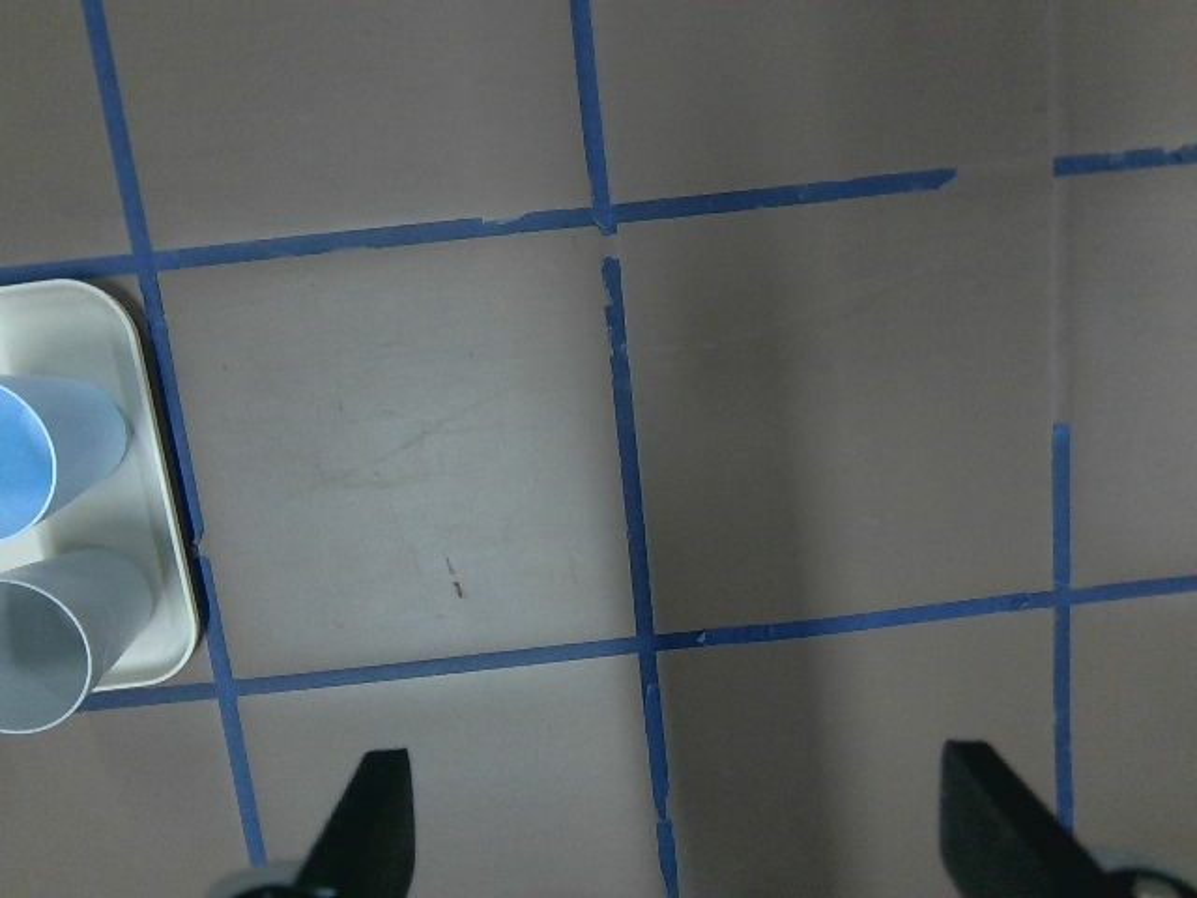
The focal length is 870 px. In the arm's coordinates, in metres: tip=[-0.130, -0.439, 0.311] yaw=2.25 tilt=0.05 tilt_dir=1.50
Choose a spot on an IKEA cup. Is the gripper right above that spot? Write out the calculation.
IKEA cup: pixel (64, 434)
Spot straight below the gripper: (609, 472)
Gap right in the image ≈ -0.249 m
Gap up in the image ≈ 0.037 m
Image right, in the arm's axes = (cos(yaw), sin(yaw)) = (cos(2.25), sin(2.25)) = (-0.628, 0.778)
Image up, in the arm's axes = (-sin(yaw), cos(yaw)) = (-0.778, -0.628)
Move = gap right × image right + gap up × image up = -0.249 × (-0.628, 0.778) + 0.037 × (-0.778, -0.628) = (0.128, -0.217) m
Goal = tip + move = (-0.130, -0.439) + (0.128, -0.217) = (-0.002, -0.656) m
Distance to move = √(0.128² + (-0.217)²) = 0.252 m
Lined up (within 0.02 m)? 0.252 ≥ 0.02, so no
